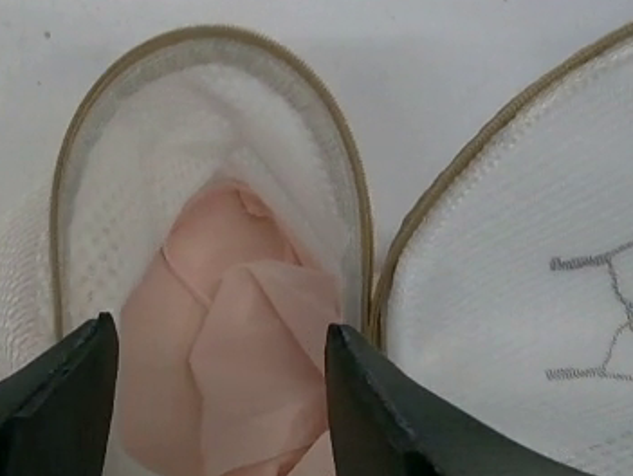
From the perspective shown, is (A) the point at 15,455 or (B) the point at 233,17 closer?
(A) the point at 15,455

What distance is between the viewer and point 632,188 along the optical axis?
193 millimetres

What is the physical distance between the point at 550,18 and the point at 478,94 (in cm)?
11.0

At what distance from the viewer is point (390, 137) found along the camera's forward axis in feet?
1.379

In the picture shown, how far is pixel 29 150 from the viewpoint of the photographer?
0.292 meters

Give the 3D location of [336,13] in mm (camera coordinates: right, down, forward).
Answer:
(11, -128, 407)

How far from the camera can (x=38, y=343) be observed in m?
0.283

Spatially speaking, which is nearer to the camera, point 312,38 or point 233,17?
point 233,17

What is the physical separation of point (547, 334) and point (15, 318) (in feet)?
0.664

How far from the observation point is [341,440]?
0.128 meters

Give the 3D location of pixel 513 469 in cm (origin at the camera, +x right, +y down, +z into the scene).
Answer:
(2.1, 2.5, 7.6)

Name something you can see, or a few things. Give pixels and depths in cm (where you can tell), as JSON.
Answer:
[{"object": "crumpled pink bra", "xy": [251, 419]}, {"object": "open laundry bag", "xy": [65, 175]}, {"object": "round lid", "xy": [576, 157], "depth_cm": 18.7}]

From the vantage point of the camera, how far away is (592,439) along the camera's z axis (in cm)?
22.0

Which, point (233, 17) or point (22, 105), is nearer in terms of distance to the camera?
point (22, 105)

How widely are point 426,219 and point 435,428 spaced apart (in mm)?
105

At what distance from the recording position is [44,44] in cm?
30.2

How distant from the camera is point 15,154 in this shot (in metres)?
0.288

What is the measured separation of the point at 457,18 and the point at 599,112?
12.19 inches
